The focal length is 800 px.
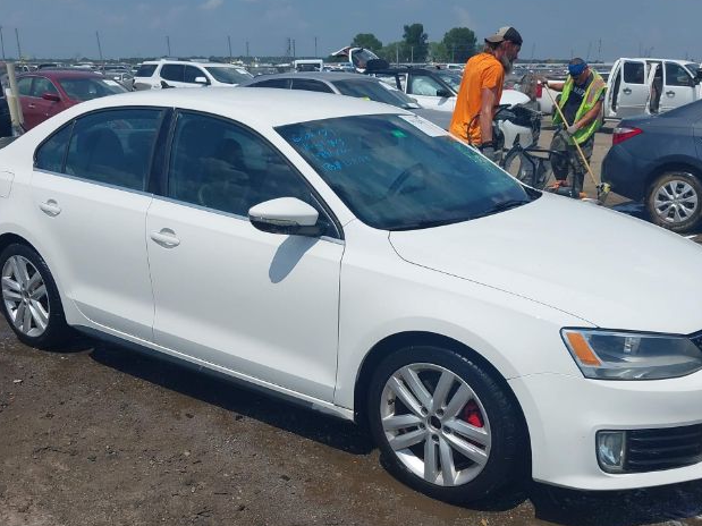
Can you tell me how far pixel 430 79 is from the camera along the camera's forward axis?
16.5 meters

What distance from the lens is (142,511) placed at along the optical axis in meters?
3.31

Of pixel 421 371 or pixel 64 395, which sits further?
pixel 64 395

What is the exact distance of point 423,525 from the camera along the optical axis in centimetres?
321

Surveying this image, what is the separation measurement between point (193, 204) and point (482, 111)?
11.1ft

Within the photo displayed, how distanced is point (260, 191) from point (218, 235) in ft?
0.96

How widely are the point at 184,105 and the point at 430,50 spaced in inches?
2743

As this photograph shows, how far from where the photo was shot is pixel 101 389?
14.8ft

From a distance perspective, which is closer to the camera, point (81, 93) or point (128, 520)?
point (128, 520)

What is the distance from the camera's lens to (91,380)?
4643mm

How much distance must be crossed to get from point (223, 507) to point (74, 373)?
1818mm

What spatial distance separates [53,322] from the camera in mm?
4773

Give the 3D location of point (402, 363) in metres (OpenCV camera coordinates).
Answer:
(0.21, 0.41, 3.27)

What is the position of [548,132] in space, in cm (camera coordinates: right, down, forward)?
(478, -317, 1955)

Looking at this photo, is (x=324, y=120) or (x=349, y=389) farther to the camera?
(x=324, y=120)

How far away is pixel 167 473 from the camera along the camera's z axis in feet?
11.9

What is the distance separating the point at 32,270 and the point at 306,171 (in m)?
2.11

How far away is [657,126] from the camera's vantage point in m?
8.14

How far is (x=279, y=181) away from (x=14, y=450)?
72.2 inches

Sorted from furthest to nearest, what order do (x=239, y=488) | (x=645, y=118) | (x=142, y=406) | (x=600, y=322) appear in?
(x=645, y=118) → (x=142, y=406) → (x=239, y=488) → (x=600, y=322)

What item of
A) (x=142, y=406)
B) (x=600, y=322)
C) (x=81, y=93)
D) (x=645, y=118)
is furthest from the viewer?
(x=81, y=93)

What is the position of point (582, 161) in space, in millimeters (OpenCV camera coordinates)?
(2562, -1122, 8922)

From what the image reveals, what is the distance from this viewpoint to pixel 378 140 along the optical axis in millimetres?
4164
